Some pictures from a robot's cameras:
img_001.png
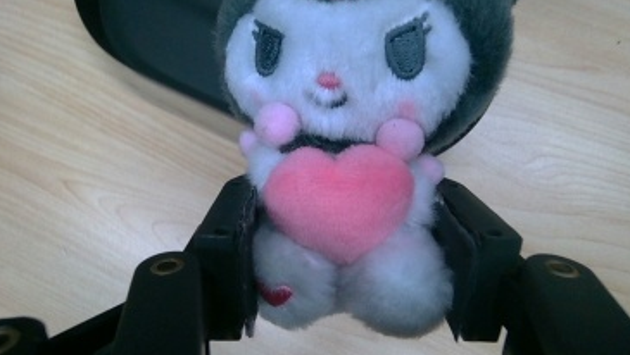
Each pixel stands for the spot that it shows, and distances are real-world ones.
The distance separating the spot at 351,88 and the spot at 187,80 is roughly 0.224m.
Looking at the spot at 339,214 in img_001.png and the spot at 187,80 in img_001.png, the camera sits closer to the spot at 339,214 in img_001.png.
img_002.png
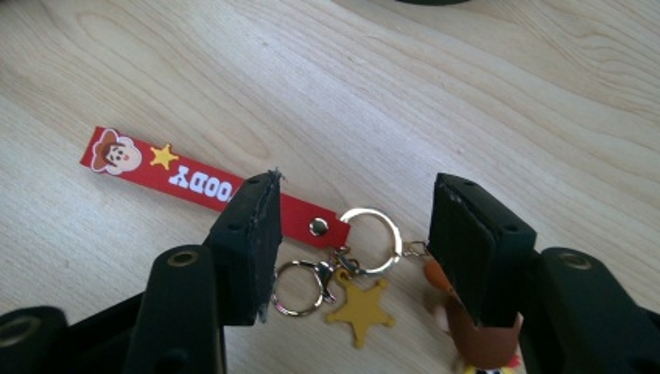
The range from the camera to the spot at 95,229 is 0.138m.
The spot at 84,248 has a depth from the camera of 0.137m.
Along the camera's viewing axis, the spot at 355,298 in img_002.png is 0.146m out.
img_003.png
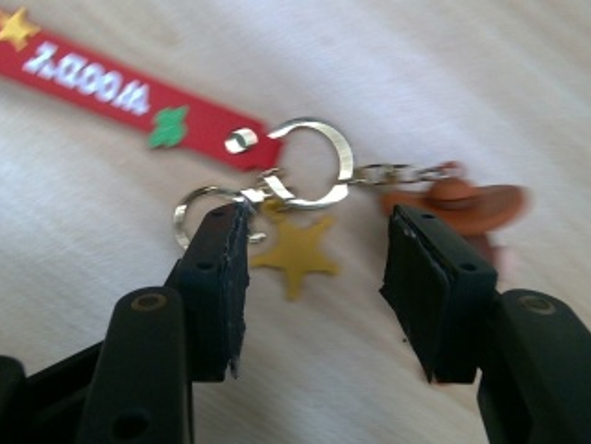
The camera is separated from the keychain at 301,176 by 0.133m.
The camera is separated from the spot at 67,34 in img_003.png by 0.120m.
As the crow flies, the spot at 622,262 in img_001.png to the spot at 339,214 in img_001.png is 0.265m.
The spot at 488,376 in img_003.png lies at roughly 0.073m from the camera.
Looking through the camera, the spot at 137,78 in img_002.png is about 0.148m away.
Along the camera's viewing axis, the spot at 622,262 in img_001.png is 0.245m out.
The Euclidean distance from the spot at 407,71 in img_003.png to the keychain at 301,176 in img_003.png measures 0.051m.
